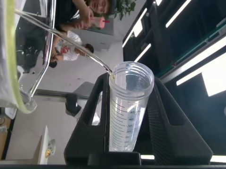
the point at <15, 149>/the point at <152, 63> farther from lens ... point at <152, 63>
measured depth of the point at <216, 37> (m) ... 2.50
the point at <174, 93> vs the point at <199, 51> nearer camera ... point at <199, 51>
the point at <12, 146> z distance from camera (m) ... 2.64
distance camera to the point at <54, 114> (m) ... 3.04
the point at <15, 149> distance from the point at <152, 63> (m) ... 3.79
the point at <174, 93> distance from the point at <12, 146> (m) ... 3.64
